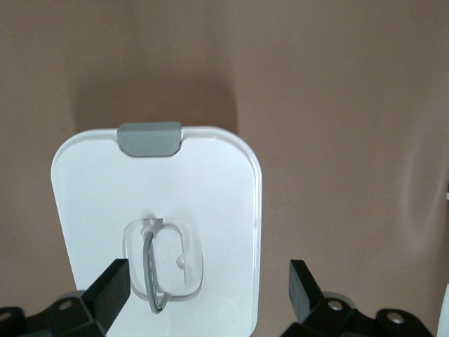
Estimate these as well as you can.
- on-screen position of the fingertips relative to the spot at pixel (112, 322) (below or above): above
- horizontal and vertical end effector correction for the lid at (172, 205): left by 5.2cm / up by 1.1cm
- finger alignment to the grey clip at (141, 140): left by 7.6cm / up by 8.4cm
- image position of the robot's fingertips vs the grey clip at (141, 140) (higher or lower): lower
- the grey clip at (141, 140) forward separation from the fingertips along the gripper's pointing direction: 11.9cm
